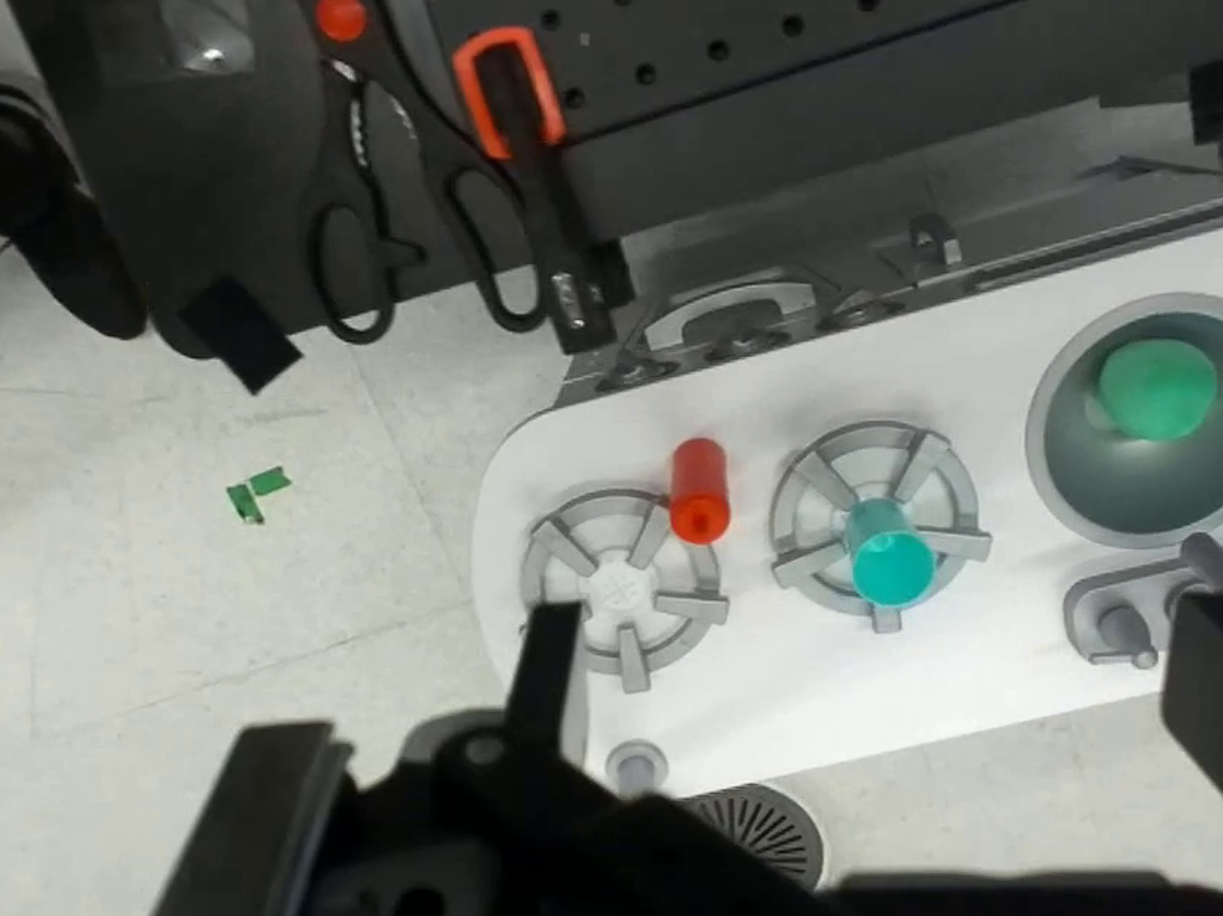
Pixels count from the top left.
Q: Copying the photo's arrangement of the red bottle at (699, 483) and the teal cup at (893, 564) onto a shelf, which side would the red bottle at (699, 483) occupy, right or left?
A: Left.
Q: If the red bottle at (699, 483) and the teal cup at (893, 564) got mixed up and traded places, where would the red bottle at (699, 483) sit relative to the teal cup at (893, 564) afterward, left or right?
A: Right.
